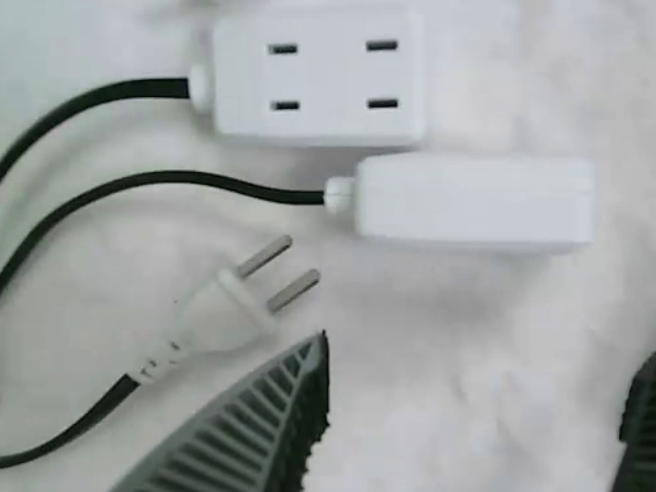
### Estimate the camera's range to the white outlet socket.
4.8 inches

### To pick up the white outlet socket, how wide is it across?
1.0 inches

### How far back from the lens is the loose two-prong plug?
5.4 inches

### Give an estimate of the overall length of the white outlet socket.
1.7 inches

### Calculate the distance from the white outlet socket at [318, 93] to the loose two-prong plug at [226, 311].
2.1 inches

